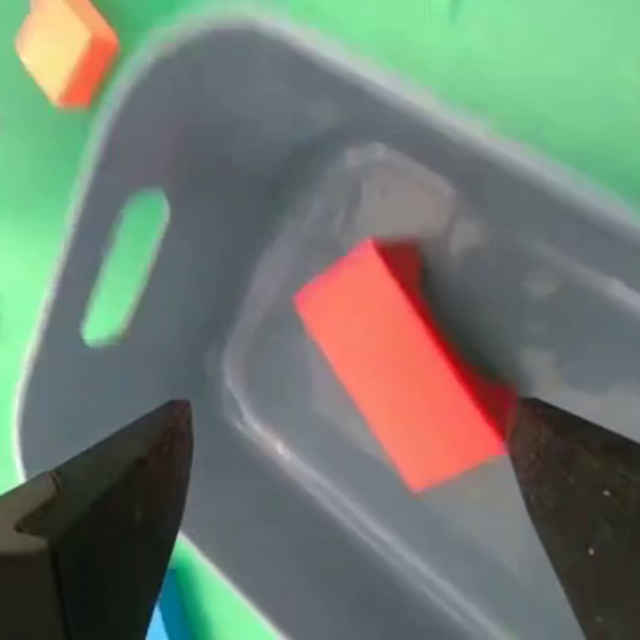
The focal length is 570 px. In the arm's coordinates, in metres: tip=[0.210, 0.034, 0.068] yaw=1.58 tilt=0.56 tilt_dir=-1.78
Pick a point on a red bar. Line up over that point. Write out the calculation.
Red bar: pixel (406, 365)
Where the gripper would land: (418, 363)
Offset right in the picture ≈ -0.003 m
Offset up in the picture ≈ -0.001 m
Picture right, in the arm's axes = (cos(yaw), sin(yaw)) = (cos(1.58), sin(1.58)) = (-0.009, 1.000)
Picture up, in the arm's axes = (-sin(yaw), cos(yaw)) = (-1.000, -0.009)
Move = offset right * picture right + offset up * picture up = -0.003 * (-0.009, 1.000) + (-0.001) * (-1.000, -0.009) = (0.001, -0.003) m
Target = tip + move = (0.210, 0.034) + (0.001, -0.003) = (0.211, 0.031) m
Distance to move = sqrt(0.001^2 + (-0.003)^2) = 0.003 m
Lined up already (within 0.02 m)? 0.003 < 0.02, so yes
